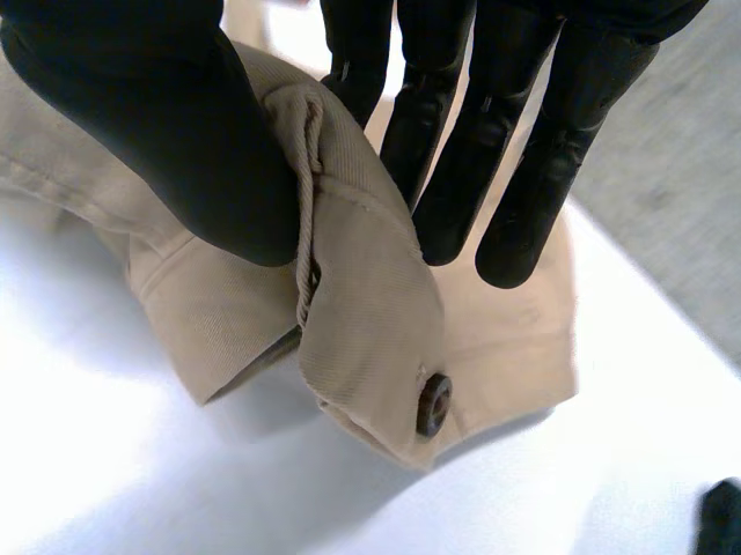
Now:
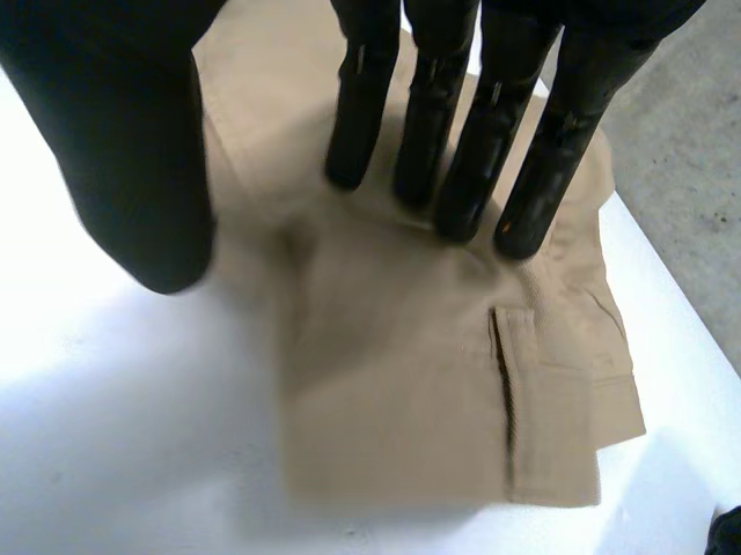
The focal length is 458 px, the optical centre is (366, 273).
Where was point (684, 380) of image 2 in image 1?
[652, 360]
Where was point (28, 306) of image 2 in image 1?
out of view
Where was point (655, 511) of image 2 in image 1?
[632, 502]
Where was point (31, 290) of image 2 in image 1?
out of view
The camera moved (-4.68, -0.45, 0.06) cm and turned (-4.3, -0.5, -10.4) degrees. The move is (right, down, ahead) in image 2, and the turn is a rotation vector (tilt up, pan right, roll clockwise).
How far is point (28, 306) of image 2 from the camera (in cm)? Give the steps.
Match in image 1: out of view, so can't triangulate
Depth by eye ≈ 16.2 cm
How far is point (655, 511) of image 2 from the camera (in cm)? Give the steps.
Match in image 1: (632, 502)
Lens distortion: small
Without the rotation = (632, 502) rotated by (4.3, 0.5, 10.4) degrees = (586, 504)
Disparity in x = 586 − 655 = -69 px
Pixels from centre = 586 − 366 = 220 px
Depth = (focal length × move right − pixels from centre × move ahead) / disparity = (458 × (-4.68) − 220 × 0.06) / (-69) = (-2143.44 − 13.2) / (-69) = -2156.64 / (-69) = 31.3 cm
